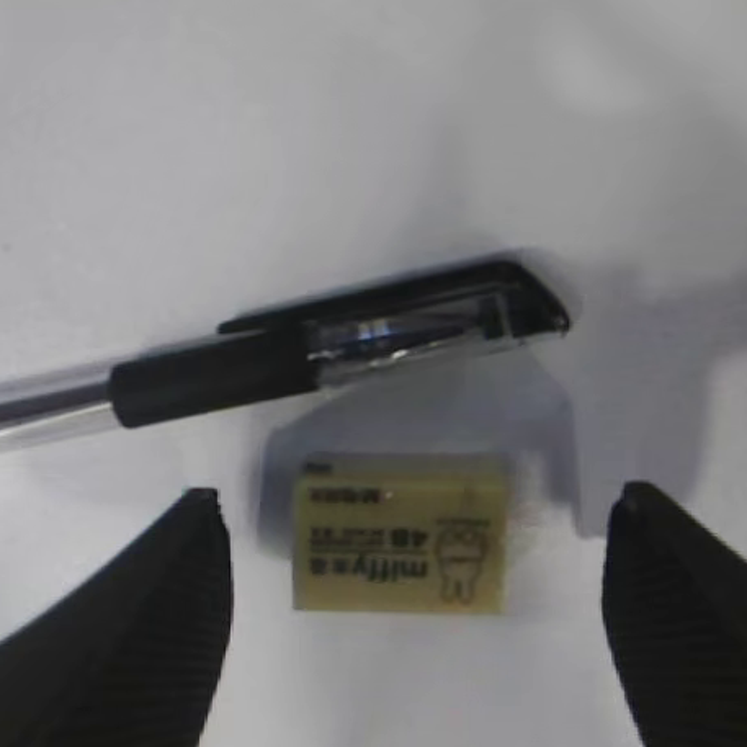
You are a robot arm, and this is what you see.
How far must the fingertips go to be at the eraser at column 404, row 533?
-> 0.4 centimeters
